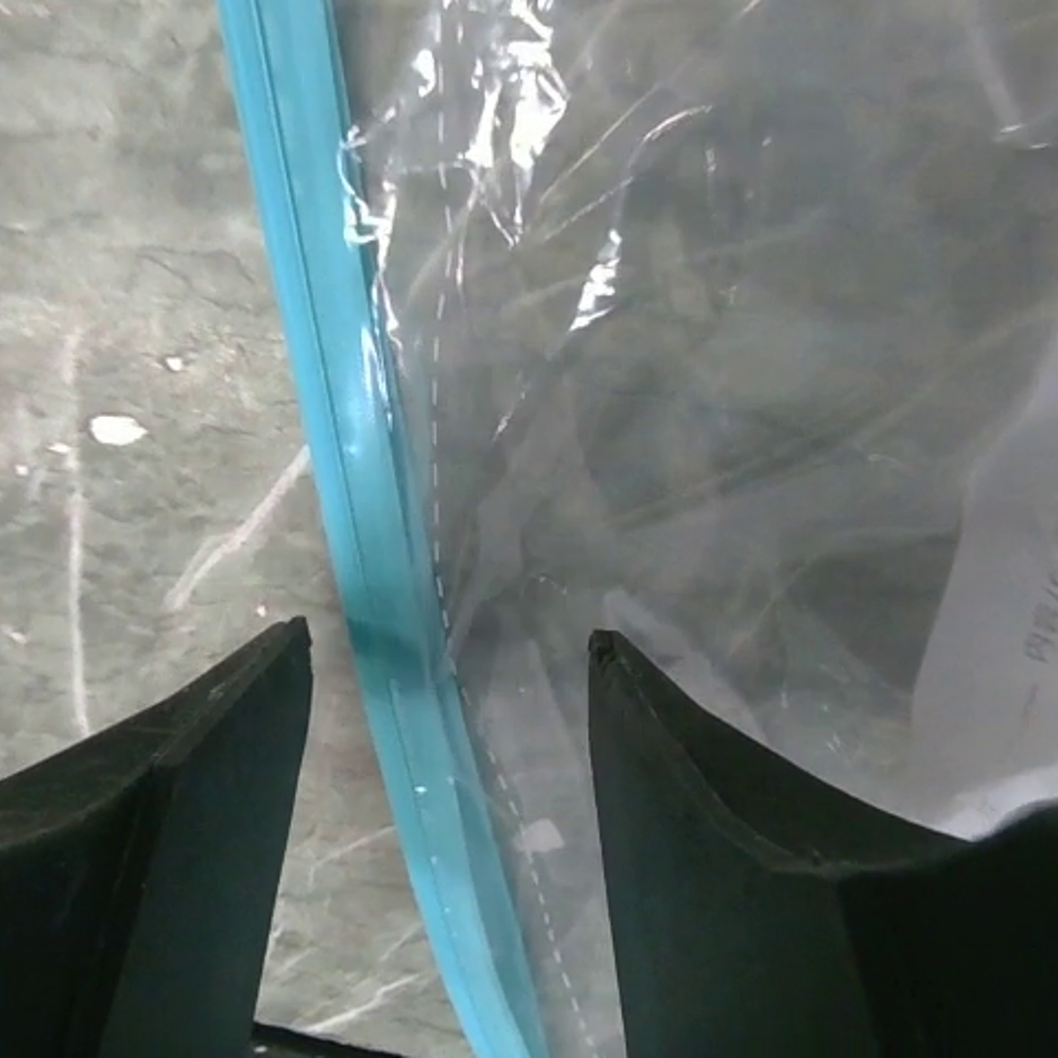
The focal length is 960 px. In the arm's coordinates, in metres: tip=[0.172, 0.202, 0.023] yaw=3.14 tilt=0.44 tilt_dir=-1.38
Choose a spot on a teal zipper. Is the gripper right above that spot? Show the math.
Teal zipper: pixel (406, 682)
Going straight down, the gripper lands at: (452, 605)
Gap right in the image ≈ -0.008 m
Gap up in the image ≈ -0.014 m
Image right, in the arm's axes = (cos(yaw), sin(yaw)) = (cos(3.14), sin(3.14)) = (-1.000, 0.002)
Image up, in the arm's axes = (-sin(yaw), cos(yaw)) = (-0.002, -1.000)
Move = gap right × image right + gap up × image up = -0.008 × (-1.000, 0.002) + (-0.014) × (-0.002, -1.000) = (0.008, 0.014) m
New position = tip + move = (0.172, 0.202) + (0.008, 0.014) = (0.180, 0.216) m
Length of the move = √(0.008² + 0.014²) = 0.016 m
Lined up (within 0.02 m)? 0.016 < 0.02, so yes
